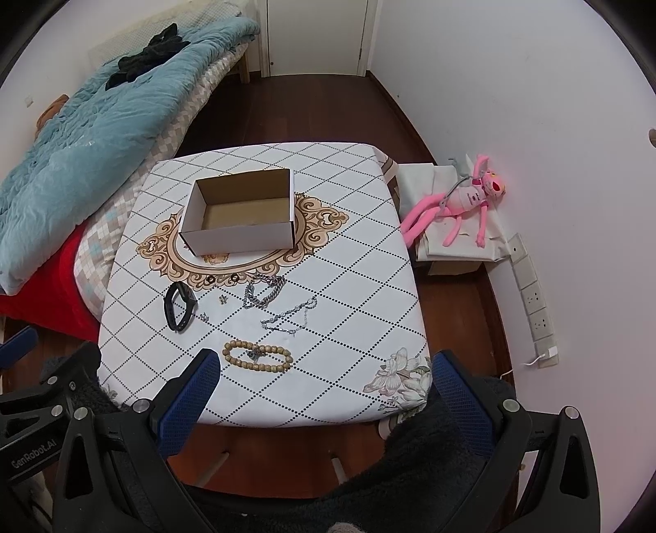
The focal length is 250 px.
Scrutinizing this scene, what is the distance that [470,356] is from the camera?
788 millimetres

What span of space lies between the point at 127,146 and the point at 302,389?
64.5cm

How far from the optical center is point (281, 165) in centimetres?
50.1

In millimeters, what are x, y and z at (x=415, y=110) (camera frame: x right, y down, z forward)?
(522, -988, 1177)

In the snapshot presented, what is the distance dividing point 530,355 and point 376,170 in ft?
2.464

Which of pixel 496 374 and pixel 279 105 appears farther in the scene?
pixel 279 105

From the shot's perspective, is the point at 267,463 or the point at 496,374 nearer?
the point at 267,463

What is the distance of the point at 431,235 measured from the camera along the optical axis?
2.463 ft

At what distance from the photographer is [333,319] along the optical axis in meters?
0.368

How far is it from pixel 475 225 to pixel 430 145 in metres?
0.613

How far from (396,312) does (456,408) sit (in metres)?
0.301

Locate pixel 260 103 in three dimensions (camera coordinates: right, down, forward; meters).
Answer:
(-0.461, -1.234, 1.424)

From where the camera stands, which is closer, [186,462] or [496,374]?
[186,462]

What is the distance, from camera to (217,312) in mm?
359

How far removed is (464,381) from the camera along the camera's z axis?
7.9 centimetres

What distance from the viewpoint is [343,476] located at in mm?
480

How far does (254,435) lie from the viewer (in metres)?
0.652
